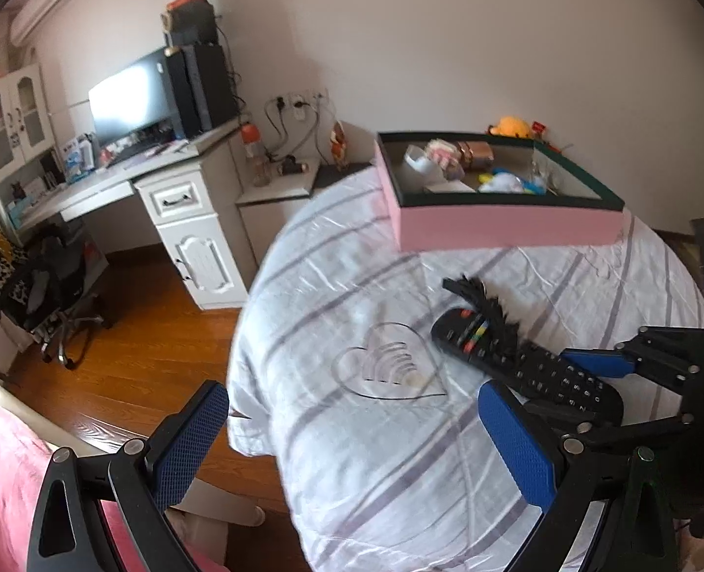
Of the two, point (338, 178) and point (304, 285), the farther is point (338, 178).
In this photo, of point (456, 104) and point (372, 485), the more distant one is point (456, 104).
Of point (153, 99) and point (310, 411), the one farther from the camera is point (153, 99).
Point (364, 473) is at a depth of fourteen centimetres.
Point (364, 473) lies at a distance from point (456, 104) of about one hundred forty-two centimetres.
